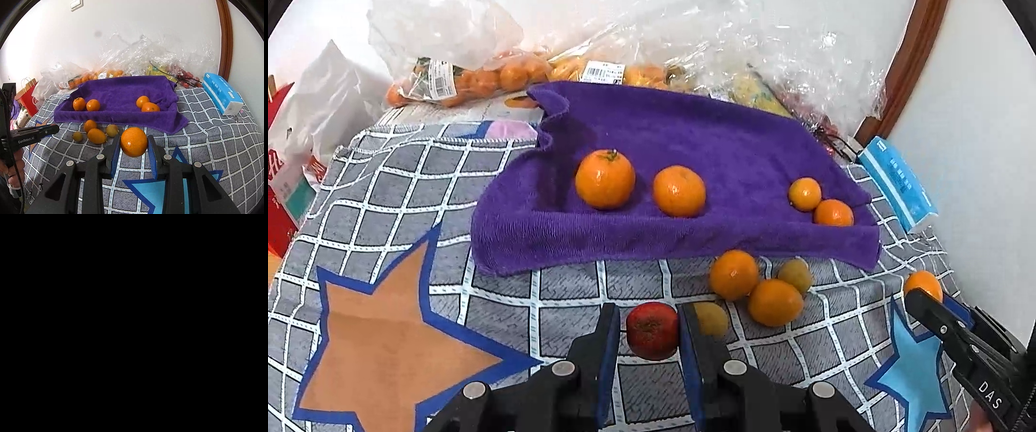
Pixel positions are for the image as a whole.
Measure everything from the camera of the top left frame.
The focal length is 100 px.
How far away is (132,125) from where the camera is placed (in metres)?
0.23

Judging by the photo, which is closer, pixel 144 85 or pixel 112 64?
pixel 144 85

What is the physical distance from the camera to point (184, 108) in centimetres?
25.0

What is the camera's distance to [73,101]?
0.30m

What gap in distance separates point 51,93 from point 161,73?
2.200 feet

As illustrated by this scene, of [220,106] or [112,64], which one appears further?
[112,64]

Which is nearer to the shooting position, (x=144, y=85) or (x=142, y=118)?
(x=142, y=118)

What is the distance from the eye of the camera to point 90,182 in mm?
48

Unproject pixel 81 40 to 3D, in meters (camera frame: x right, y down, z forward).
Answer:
(-0.289, -0.393, 0.403)

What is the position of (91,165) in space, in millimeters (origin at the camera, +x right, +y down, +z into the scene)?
(-32, 40, 64)

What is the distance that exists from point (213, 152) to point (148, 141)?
142mm

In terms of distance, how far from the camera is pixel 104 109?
11.16 inches

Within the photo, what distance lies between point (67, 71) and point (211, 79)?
0.56 metres

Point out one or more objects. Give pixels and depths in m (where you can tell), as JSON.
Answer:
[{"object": "purple towel", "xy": [119, 92], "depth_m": 0.348}, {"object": "blue tissue pack", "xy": [221, 94]}, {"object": "orange", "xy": [134, 141], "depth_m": 0.101}]

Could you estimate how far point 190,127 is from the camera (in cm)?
20.1

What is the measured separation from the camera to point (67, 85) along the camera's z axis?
16.68 inches

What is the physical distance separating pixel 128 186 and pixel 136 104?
195 mm

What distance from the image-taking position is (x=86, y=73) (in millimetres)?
491
